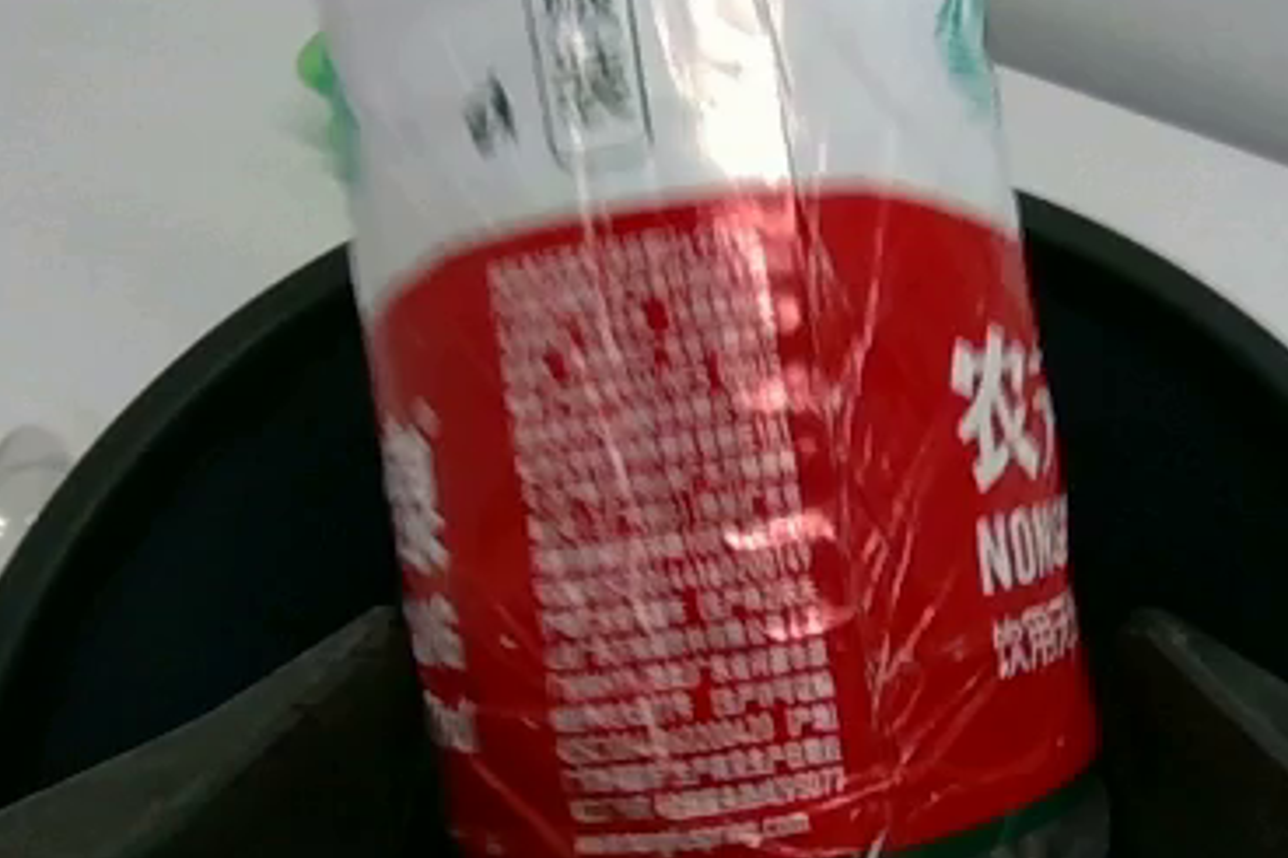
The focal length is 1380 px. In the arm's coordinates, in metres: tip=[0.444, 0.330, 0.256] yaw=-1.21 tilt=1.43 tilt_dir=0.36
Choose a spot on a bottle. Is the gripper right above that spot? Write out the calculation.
Bottle: pixel (715, 495)
Going straight down, the gripper lands at: (765, 641)
Offset right in the picture ≈ -0.003 m
Offset up in the picture ≈ -0.006 m (as if seen from straight overhead; perspective puts the point's pixel above the landing spot)
Picture right, in the arm's axes = (cos(yaw), sin(yaw)) = (cos(-1.21), sin(-1.21)) = (0.353, -0.936)
Picture up, in the arm's axes = (-sin(yaw), cos(yaw)) = (0.936, 0.353)
Move = offset right × picture right + offset up × picture up = -0.003 × (0.353, -0.936) + (-0.006) × (0.936, 0.353) = (-0.007, 0.001) m
Goal = tip + move = (0.444, 0.330) + (-0.007, 0.001) = (0.437, 0.331) m
Length of the move = √((-0.007)² + 0.001²) = 0.007 m
Lined up (within 0.02 m)? 0.007 < 0.02, so yes
